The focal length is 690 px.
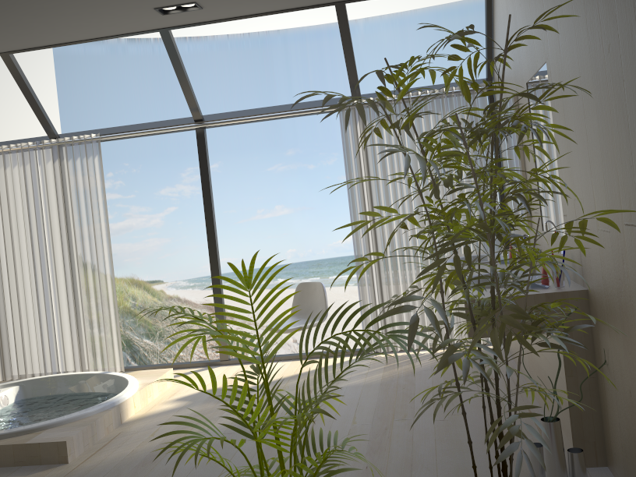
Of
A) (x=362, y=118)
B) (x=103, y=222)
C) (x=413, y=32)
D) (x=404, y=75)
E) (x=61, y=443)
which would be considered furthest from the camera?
(x=413, y=32)

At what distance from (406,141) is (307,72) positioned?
10.9 meters

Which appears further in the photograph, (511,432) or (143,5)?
(143,5)

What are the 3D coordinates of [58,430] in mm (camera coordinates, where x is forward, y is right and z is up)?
(4093, -1511, -1117)

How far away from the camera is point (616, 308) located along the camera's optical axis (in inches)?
102

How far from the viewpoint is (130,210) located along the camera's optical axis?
50.5 ft

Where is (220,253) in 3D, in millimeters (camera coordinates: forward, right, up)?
(16042, -2250, -346)

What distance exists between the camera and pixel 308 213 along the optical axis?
16.2m

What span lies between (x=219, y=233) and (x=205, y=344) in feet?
45.1

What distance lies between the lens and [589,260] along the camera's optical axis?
2.91m

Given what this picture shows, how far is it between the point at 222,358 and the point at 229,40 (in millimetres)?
11501

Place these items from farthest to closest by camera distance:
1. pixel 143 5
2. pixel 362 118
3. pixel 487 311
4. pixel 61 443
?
pixel 143 5 → pixel 61 443 → pixel 487 311 → pixel 362 118

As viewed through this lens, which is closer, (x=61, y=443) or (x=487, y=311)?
(x=487, y=311)

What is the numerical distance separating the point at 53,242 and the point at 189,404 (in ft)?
7.10

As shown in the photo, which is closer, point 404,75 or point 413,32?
point 404,75

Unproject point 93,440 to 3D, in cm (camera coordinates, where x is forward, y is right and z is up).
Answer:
(417, -133, -120)

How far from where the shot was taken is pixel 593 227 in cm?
278

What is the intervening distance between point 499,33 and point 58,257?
4.10 m

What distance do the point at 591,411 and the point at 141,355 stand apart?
13582 mm

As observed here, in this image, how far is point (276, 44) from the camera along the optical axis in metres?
16.0

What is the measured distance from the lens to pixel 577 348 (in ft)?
9.95

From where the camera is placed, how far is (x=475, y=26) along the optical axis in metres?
15.1

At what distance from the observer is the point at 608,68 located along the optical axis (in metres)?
2.30
